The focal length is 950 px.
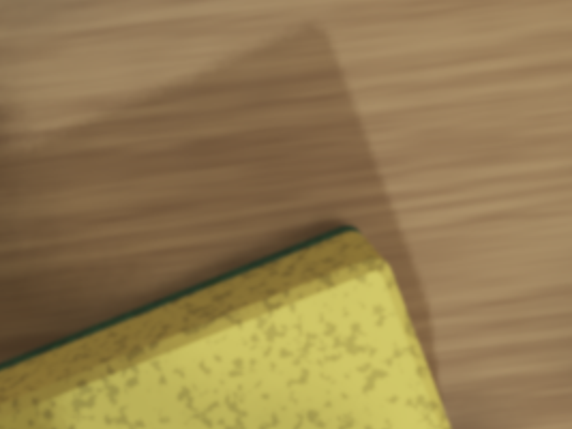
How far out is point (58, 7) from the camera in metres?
0.191

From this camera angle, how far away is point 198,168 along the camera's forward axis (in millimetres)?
201

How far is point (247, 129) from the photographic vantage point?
20.0cm

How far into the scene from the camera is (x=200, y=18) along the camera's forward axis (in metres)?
0.195

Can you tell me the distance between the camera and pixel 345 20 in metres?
0.198

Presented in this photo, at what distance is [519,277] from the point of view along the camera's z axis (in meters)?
0.213
